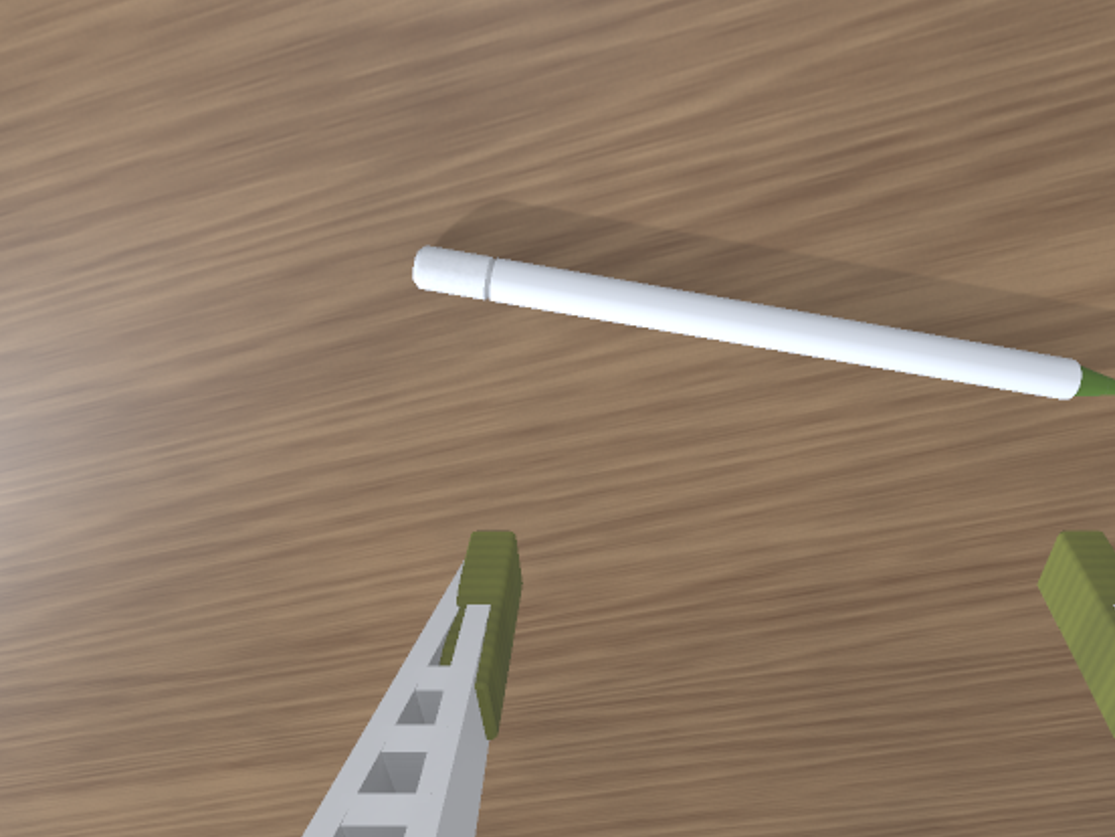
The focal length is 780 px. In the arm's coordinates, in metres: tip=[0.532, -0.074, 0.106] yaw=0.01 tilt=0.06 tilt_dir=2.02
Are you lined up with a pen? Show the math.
Pen: pixel (756, 324)
Going straight down, the gripper lands at: (754, 381)
Offset right in the picture: about -0.002 m
Offset up in the picture: about 0.017 m
Picture right, in the arm's axes = (cos(yaw), sin(yaw)) = (cos(0.01), sin(0.01)) = (1.000, 0.010)
Picture up, in the arm's axes = (-sin(yaw), cos(yaw)) = (-0.010, 1.000)
Move = offset right * picture right + offset up * picture up = -0.002 * (1.000, 0.010) + 0.017 * (-0.010, 1.000) = (-0.002, 0.017) m
New position = tip + move = (0.532, -0.074) + (-0.002, 0.017) = (0.530, -0.057) m
Length of the move = sqrt((-0.002)^2 + 0.017^2) = 0.017 m
Lined up (within 0.02 m)? 0.017 < 0.02, so yes
